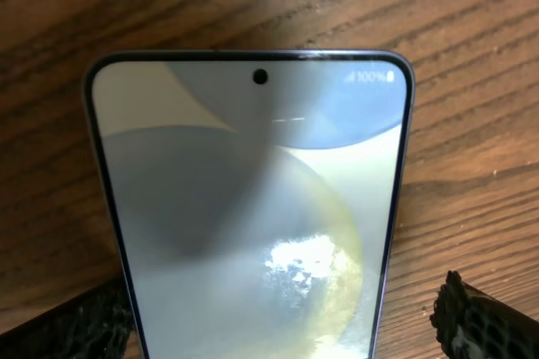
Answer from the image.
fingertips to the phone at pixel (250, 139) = 5 cm.
